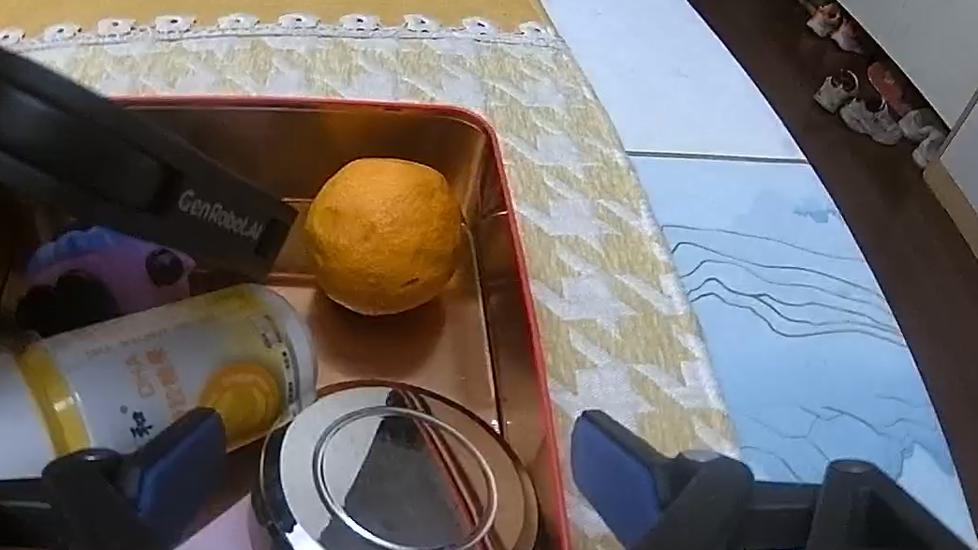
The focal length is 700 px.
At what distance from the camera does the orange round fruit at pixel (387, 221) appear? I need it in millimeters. 217
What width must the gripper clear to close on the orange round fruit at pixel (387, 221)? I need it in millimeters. 50
